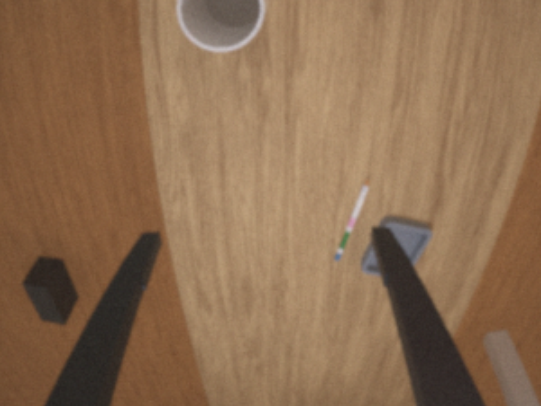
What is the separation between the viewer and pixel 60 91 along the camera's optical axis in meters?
1.32

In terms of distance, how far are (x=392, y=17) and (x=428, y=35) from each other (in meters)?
0.05

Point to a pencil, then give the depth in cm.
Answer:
(352, 219), 53.6 cm

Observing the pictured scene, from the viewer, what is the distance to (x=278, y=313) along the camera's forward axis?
0.66 meters

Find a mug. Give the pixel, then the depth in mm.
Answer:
(226,2), 385 mm

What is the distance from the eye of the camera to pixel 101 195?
5.172 ft

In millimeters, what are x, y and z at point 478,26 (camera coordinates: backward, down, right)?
(-384, -198, 237)

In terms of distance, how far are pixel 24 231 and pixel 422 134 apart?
1.90 metres

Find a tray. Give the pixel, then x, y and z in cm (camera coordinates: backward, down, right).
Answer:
(406,233), at (-55.4, 4.7, 19.4)

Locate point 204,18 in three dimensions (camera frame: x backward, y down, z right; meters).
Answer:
(-0.369, -0.181, -0.068)

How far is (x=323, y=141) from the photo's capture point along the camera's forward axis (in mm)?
479

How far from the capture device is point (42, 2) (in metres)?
1.13

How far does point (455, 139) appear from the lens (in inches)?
18.49

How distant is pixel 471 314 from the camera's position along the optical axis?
6.410 feet

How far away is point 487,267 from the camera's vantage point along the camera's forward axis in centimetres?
174.7
